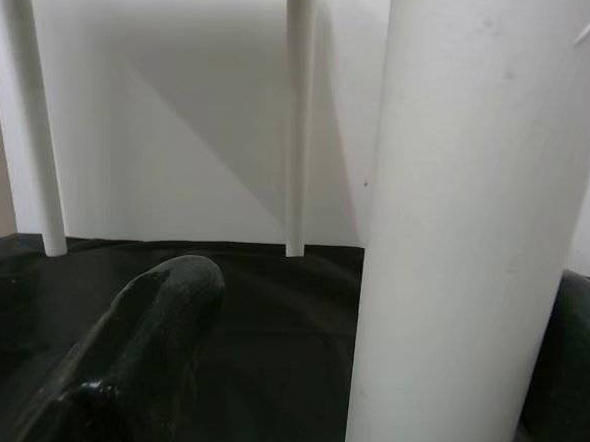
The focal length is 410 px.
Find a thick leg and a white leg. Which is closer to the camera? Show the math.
Thick leg: pixel (302, 97), depth: about 54.4 cm
White leg: pixel (496, 95), depth: about 5.9 cm
Comparison: 5.9 < 54.4
Closer: white leg
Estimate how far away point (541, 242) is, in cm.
6.2
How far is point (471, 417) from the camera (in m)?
0.07
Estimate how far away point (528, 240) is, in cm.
6.2
